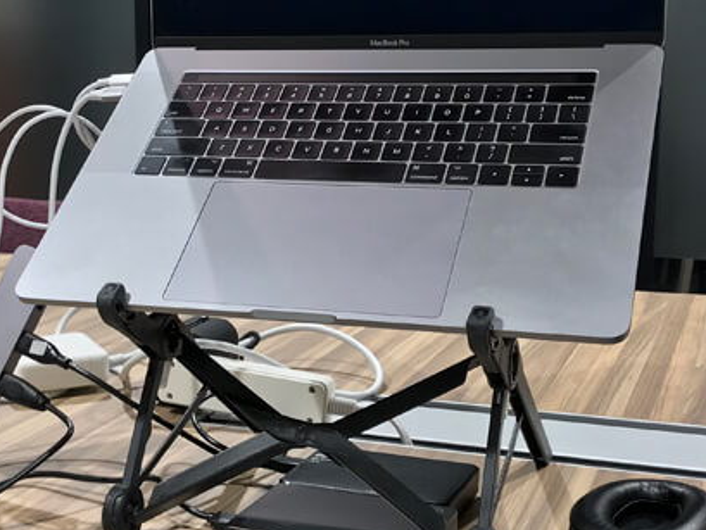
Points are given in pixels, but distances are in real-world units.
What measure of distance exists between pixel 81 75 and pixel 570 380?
315 cm

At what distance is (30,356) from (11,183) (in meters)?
3.22

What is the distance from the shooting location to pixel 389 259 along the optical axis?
2.37 ft

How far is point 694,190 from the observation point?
10.7 ft

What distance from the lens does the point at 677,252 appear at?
3.30 metres

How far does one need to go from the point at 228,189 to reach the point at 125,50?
10.6 ft

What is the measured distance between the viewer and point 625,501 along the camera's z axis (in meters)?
0.68

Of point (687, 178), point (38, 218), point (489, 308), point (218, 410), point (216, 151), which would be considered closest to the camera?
point (489, 308)

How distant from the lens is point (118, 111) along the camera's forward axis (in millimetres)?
860

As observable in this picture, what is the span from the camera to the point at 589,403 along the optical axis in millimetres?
1012

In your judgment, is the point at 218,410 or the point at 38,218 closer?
the point at 218,410

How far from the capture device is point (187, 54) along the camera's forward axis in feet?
2.90

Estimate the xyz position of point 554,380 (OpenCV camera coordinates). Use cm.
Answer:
(19, 11, 108)

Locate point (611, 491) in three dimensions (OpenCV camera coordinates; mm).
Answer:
(151, 133, 681)

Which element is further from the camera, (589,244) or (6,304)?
(6,304)

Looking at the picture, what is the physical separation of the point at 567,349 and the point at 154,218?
0.56 metres

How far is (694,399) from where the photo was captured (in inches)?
40.3

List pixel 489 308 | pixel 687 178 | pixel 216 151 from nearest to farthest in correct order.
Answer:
pixel 489 308 → pixel 216 151 → pixel 687 178

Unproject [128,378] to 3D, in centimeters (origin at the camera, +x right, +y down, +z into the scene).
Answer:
(-21, 11, 106)

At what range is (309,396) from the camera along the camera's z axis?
0.92 meters

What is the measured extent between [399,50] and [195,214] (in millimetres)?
194

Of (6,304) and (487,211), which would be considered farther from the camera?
(6,304)

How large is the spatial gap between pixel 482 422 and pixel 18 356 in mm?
382
